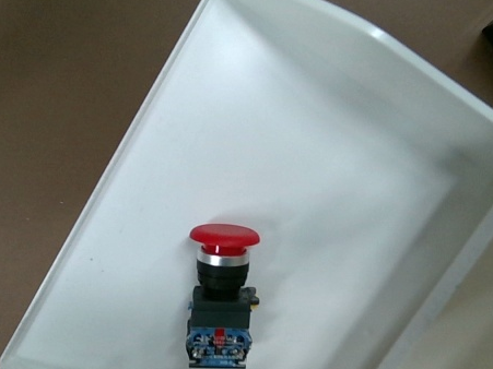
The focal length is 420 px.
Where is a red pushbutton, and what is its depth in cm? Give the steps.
Location: (222, 239)
Opposite edges: (192, 240), (259, 240)
Apparent span = 259 - 192 = 67 px
Physical span ~ 3.6 cm
Depth = focal length * physical span / apparent span = 420 * 3.6 / 67 = 22.6 cm
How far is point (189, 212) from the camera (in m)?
0.250
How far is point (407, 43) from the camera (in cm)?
38.4
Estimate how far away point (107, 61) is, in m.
0.371
